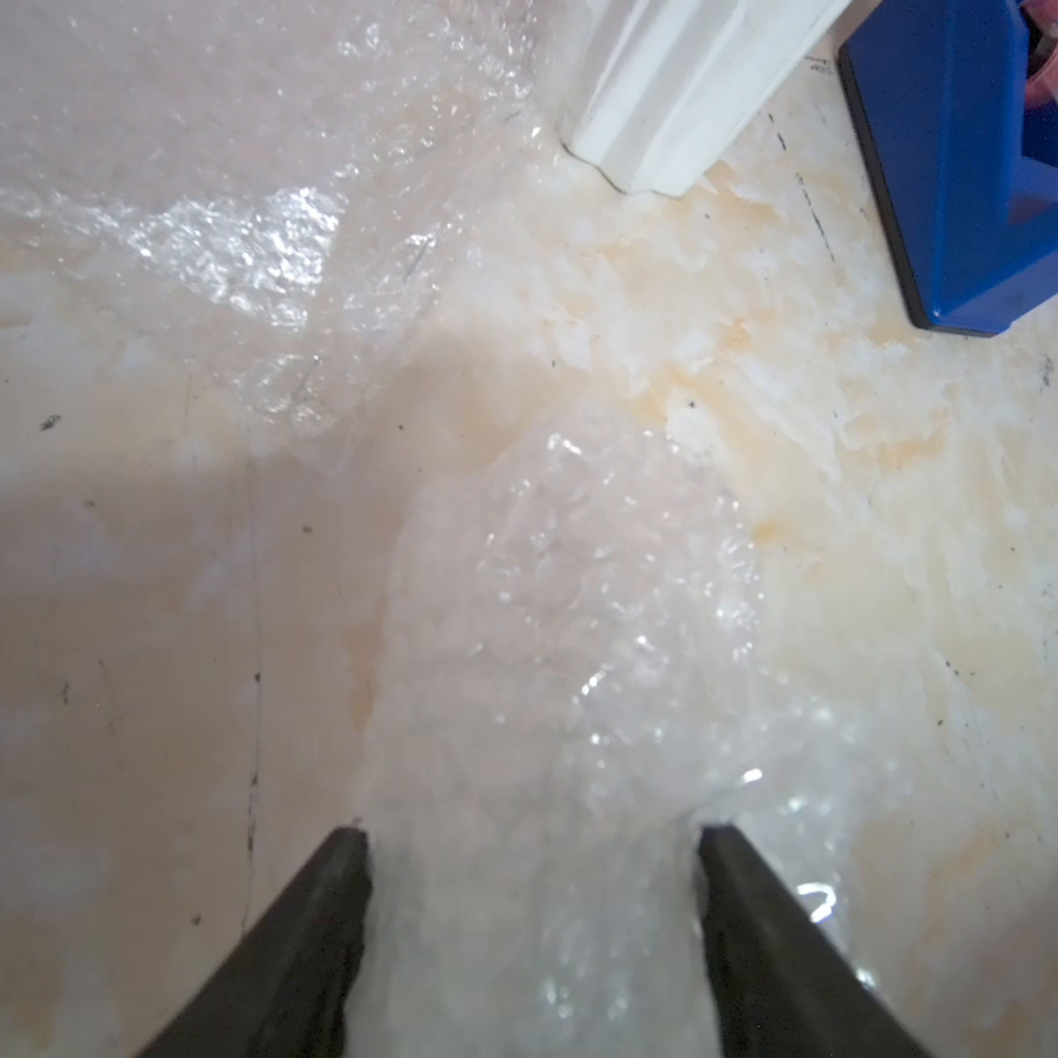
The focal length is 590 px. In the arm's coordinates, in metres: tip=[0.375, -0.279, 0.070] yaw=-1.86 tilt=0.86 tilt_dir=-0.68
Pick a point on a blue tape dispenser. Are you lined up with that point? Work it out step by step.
Blue tape dispenser: pixel (977, 165)
Spot straight below the gripper: (440, 816)
Gap right in the image ~ 0.209 m
Gap up in the image ~ 0.227 m
Image right, in the arm's axes = (cos(yaw), sin(yaw)) = (cos(-1.86), sin(-1.86)) = (-0.285, -0.958)
Image up, in the arm's axes = (-sin(yaw), cos(yaw)) = (0.958, -0.285)
Move = gap right * image right + gap up * image up = 0.209 * (-0.285, -0.958) + 0.227 * (0.958, -0.285) = (0.158, -0.265) m
Target = tip + move = (0.375, -0.279) + (0.158, -0.265) = (0.533, -0.544) m
Distance to move = sqrt(0.158**2 + (-0.265)**2) = 0.309 m
Lined up (within 0.02 m)? 0.309 >= 0.02, so no
